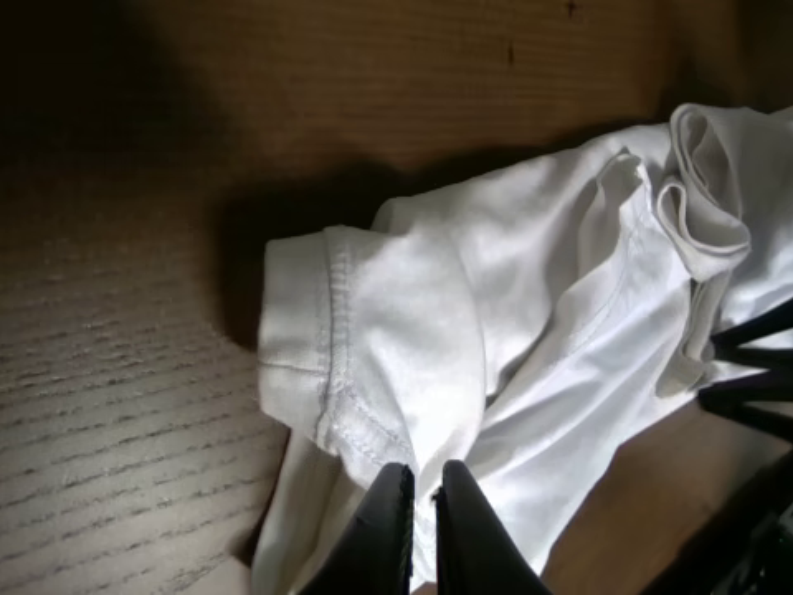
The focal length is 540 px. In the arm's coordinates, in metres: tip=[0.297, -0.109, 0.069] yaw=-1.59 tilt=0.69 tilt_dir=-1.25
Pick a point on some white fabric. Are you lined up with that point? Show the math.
White fabric: pixel (484, 331)
Spot straight below the gripper: (294, 400)
Error right in the image ≈ 0.068 m
Error up in the image ≈ 0.004 m
Image right, in the arm's axes = (cos(yaw), sin(yaw)) = (cos(-1.59), sin(-1.59)) = (-0.019, -1.000)
Image up, in the arm's axes = (-sin(yaw), cos(yaw)) = (1.000, -0.019)
Move = error right × image right + error up × image up = 0.068 × (-0.019, -1.000) + 0.004 × (1.000, -0.019) = (0.003, -0.068) m
New position = tip + move = (0.297, -0.109) + (0.003, -0.068) = (0.300, -0.177) m
Length of the move = √(0.003² + (-0.068)²) = 0.068 m
Lined up (within 0.02 m)? 0.068 ≥ 0.02, so no
